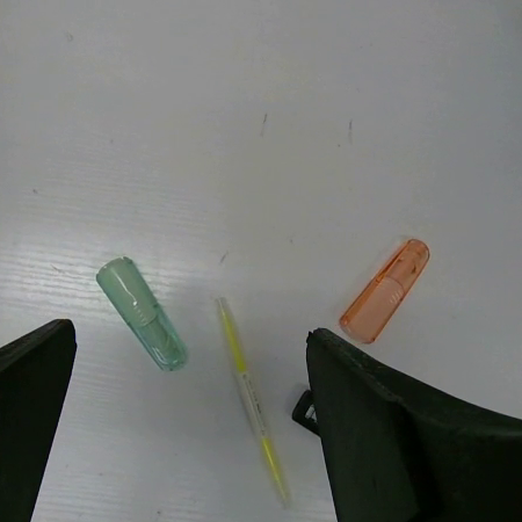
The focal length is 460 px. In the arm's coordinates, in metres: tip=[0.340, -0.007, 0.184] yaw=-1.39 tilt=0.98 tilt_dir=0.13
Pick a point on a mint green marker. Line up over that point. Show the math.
Mint green marker: at (120, 278)
Where the gripper would land: (180, 329)
Offset right in the image ≈ -0.042 m
Offset up in the image ≈ 0.034 m
Image right, in the arm's axes = (cos(yaw), sin(yaw)) = (cos(-1.39), sin(-1.39)) = (0.180, -0.984)
Image up, in the arm's axes = (-sin(yaw), cos(yaw)) = (0.984, 0.180)
Move = offset right * image right + offset up * image up = -0.042 * (0.180, -0.984) + 0.034 * (0.984, 0.180) = (0.026, 0.047) m
Goal = tip + move = (0.340, -0.007) + (0.026, 0.047) = (0.366, 0.040) m
Length of the move = sqrt(0.026^2 + 0.047^2) = 0.054 m
Lined up before the move (within 0.02 m)? 0.054 >= 0.02, so no
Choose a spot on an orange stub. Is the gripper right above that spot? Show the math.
Orange stub: at (370, 312)
Where the gripper would land: (180, 329)
Offset right in the image ≈ 0.132 m
Offset up in the image ≈ 0.012 m
Image right, in the arm's axes = (cos(yaw), sin(yaw)) = (cos(-1.39), sin(-1.39)) = (0.180, -0.984)
Image up, in the arm's axes = (-sin(yaw), cos(yaw)) = (0.984, 0.180)
Move = offset right * image right + offset up * image up = 0.132 * (0.180, -0.984) + 0.012 * (0.984, 0.180) = (0.036, -0.128) m
Goal = tip + move = (0.340, -0.007) + (0.036, -0.128) = (0.376, -0.135) m
Length of the move = sqrt(0.036^2 + (-0.128)^2) = 0.133 m
Lined up (within 0.02 m)? 0.133 >= 0.02, so no
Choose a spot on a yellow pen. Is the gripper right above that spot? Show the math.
Yellow pen: at (248, 394)
Where the gripper would land: (180, 329)
Offset right in the image ≈ 0.048 m
Offset up in the image ≈ -0.044 m
Image right, in the arm's axes = (cos(yaw), sin(yaw)) = (cos(-1.39), sin(-1.39)) = (0.180, -0.984)
Image up, in the arm's axes = (-sin(yaw), cos(yaw)) = (0.984, 0.180)
Move = offset right * image right + offset up * image up = 0.048 * (0.180, -0.984) + (-0.044) * (0.984, 0.180) = (-0.035, -0.055) m
Goal = tip + move = (0.340, -0.007) + (-0.035, -0.055) = (0.305, -0.062) m
Length of the move = sqrt((-0.035)^2 + (-0.055)^2) = 0.065 m
Lined up (within 0.02 m)? 0.065 >= 0.02, so no
